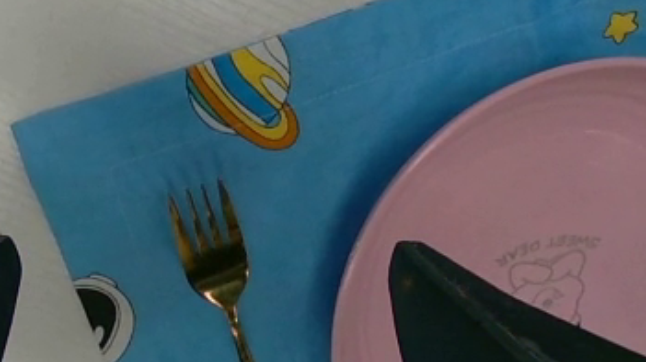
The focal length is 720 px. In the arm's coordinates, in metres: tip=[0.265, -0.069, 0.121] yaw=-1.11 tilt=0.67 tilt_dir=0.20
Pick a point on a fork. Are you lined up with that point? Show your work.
Fork: at (214, 260)
Going straight down, the gripper lands at: (154, 149)
Offset right in the image: about 0.020 m
Offset up in the image: about -0.042 m
Image right, in the arm's axes = (cos(yaw), sin(yaw)) = (cos(-1.11), sin(-1.11)) = (0.445, -0.896)
Image up, in the arm's axes = (-sin(yaw), cos(yaw)) = (0.896, 0.445)
Move = offset right * image right + offset up * image up = 0.020 * (0.445, -0.896) + (-0.042) * (0.896, 0.445) = (-0.029, -0.037) m
Goal = tip + move = (0.265, -0.069) + (-0.029, -0.037) = (0.236, -0.106) m
Length of the move = sqrt((-0.029)^2 + (-0.037)^2) = 0.047 m
Lined up (within 0.02 m)? 0.047 >= 0.02, so no
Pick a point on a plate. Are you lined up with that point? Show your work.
Plate: at (624, 195)
Going straight down, the gripper lands at: (154, 149)
Offset right in the image: about 0.183 m
Offset up in the image: about -0.024 m
Image right, in the arm's axes = (cos(yaw), sin(yaw)) = (cos(-1.11), sin(-1.11)) = (0.445, -0.896)
Image up, in the arm's axes = (-sin(yaw), cos(yaw)) = (0.896, 0.445)
Move = offset right * image right + offset up * image up = 0.183 * (0.445, -0.896) + (-0.024) * (0.896, 0.445) = (0.060, -0.175) m
Goal = tip + move = (0.265, -0.069) + (0.060, -0.175) = (0.325, -0.244) m
Length of the move = sqrt(0.060^2 + (-0.175)^2) = 0.185 m
Lined up (within 0.02 m)? 0.185 >= 0.02, so no
